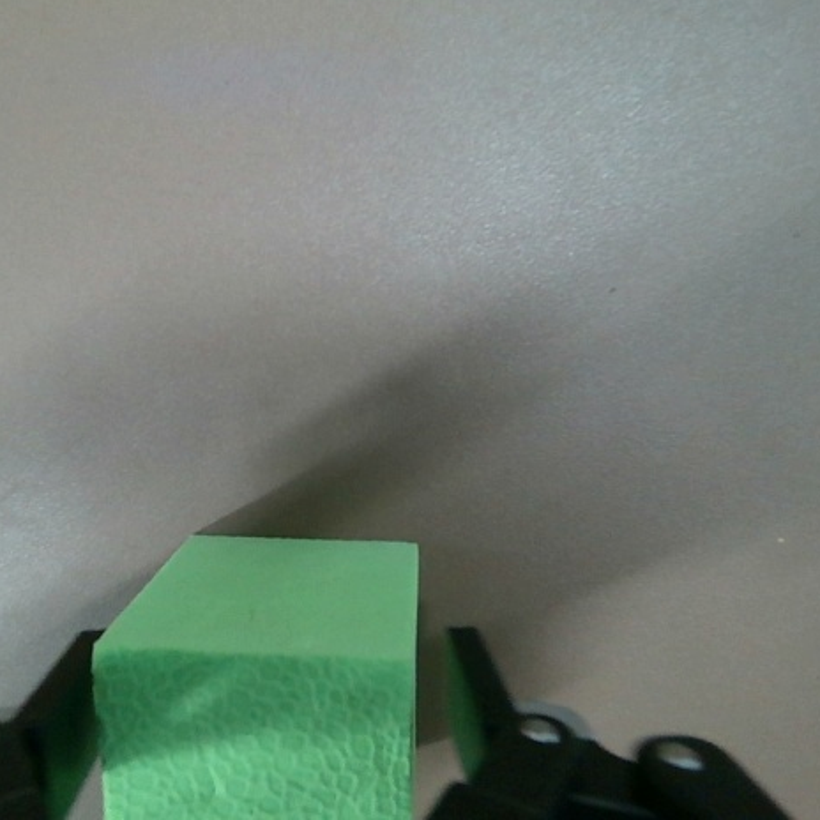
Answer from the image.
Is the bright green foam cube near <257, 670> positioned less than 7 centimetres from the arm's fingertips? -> Yes.
